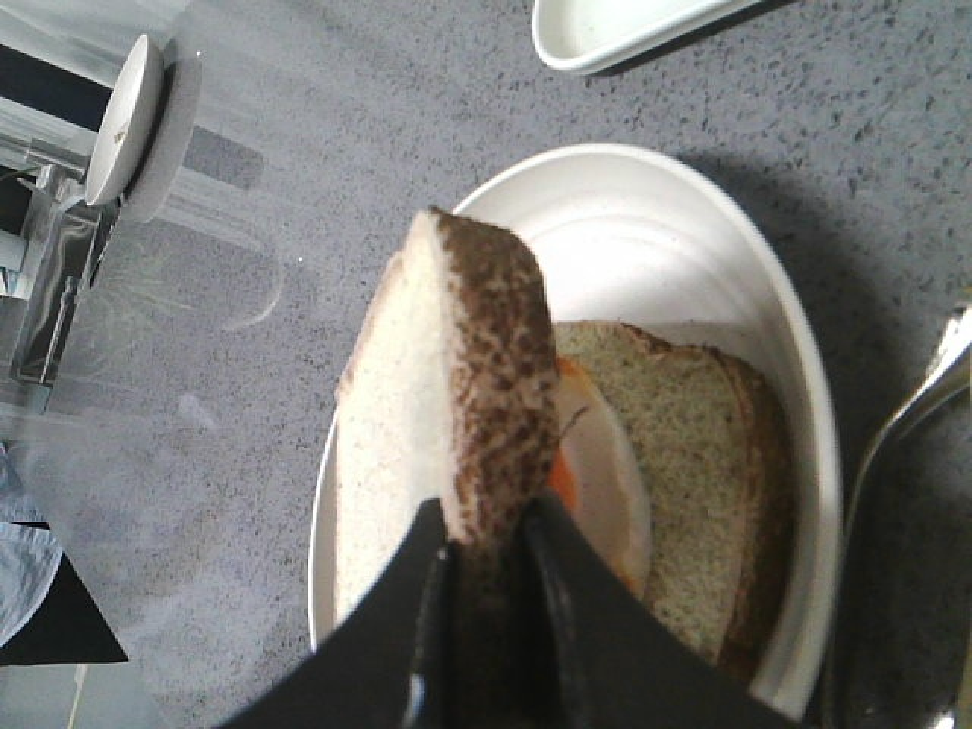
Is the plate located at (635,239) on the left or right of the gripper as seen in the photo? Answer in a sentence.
From the hand's current position, the plate located at (635,239) is to the right.

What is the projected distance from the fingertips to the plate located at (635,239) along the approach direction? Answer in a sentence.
The approach depth from the fingertips to the plate located at (635,239) is about 11.3 centimetres.

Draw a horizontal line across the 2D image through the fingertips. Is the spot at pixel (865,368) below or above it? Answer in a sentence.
The spot at pixel (865,368) appears above the fingertips in the 2D image.

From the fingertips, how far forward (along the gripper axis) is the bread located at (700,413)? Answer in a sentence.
Ignoring sideways offset, the bread located at (700,413) is ahead of the fingertips along the gripper's pointing direction by 5.1 centimetres.

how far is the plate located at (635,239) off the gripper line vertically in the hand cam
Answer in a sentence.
The tool-frame vertical offset from the gripper line to the plate located at (635,239) comes out to 2.5 centimetres up.

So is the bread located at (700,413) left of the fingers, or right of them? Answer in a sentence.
Compared with the jaws, the bread located at (700,413) is off to the right.

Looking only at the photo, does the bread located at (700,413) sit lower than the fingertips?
No.

